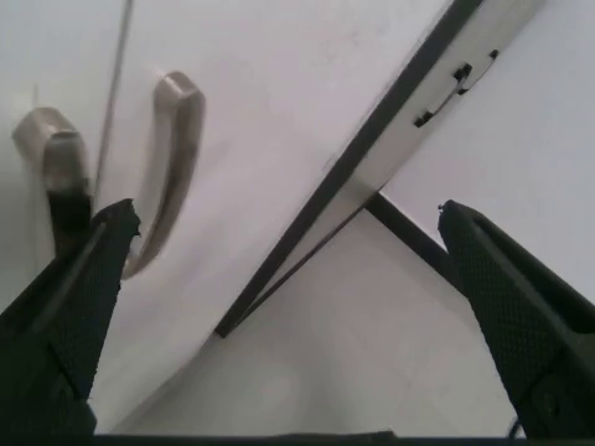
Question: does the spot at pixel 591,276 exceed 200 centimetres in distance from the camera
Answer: no

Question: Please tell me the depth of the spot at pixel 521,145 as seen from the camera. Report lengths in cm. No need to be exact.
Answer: 97 centimetres

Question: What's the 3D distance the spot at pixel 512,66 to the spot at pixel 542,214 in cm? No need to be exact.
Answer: 36 centimetres

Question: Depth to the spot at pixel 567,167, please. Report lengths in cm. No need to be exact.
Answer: 95 centimetres

